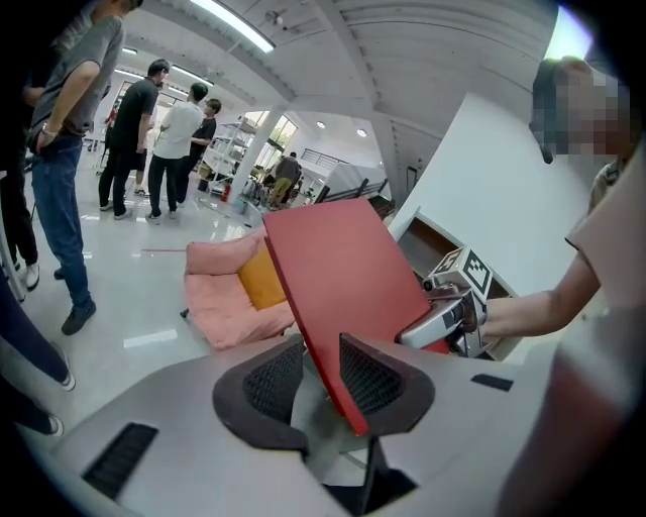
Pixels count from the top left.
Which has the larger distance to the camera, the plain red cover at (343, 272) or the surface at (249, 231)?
surface at (249, 231)
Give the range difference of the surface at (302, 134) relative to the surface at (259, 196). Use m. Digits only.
1.06
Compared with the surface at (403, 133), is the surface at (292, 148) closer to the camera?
no
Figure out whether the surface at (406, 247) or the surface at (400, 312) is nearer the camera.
surface at (400, 312)
